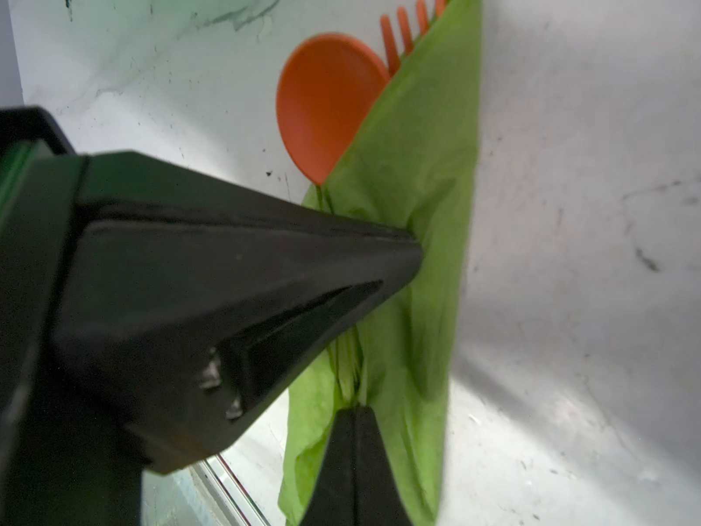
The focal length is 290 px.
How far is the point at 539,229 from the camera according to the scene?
0.267ft

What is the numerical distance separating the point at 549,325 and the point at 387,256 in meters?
0.05

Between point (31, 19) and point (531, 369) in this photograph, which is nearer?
point (531, 369)

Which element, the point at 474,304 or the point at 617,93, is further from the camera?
the point at 474,304

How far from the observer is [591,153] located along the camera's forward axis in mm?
71

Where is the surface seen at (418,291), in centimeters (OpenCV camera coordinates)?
(2.3, 0.9, 9.9)

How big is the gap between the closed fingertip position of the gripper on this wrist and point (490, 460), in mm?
55

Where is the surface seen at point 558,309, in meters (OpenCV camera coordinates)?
(0.059, 0.012, 0.084)

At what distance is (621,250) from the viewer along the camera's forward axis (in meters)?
0.07

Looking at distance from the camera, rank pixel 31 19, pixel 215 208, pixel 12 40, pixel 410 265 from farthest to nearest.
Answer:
pixel 12 40 > pixel 31 19 > pixel 410 265 > pixel 215 208

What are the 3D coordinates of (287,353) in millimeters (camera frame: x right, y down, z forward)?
(-18, 25, 87)

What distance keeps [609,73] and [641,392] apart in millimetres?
75

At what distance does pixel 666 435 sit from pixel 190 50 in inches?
9.07

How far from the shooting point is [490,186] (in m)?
0.09

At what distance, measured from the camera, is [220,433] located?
0.249ft

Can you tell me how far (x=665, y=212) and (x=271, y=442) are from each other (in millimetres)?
210

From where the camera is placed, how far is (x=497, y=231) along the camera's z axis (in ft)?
0.29

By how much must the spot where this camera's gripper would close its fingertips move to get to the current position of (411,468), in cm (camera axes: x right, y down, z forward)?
(2.5, 3.0, 2.6)

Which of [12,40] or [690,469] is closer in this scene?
[690,469]

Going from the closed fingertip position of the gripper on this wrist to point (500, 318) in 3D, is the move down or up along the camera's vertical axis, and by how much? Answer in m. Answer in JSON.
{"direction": "up", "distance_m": 0.031}

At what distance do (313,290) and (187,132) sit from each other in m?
0.15

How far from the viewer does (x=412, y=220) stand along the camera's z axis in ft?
0.30

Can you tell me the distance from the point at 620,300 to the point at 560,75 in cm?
5.5

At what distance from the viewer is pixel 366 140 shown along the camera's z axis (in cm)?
9.0

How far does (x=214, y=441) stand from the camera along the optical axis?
7.5 centimetres

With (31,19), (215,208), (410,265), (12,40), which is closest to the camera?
(215,208)

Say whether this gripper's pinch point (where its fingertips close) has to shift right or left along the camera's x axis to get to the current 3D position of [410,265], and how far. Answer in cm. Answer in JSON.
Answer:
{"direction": "right", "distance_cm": 1.9}
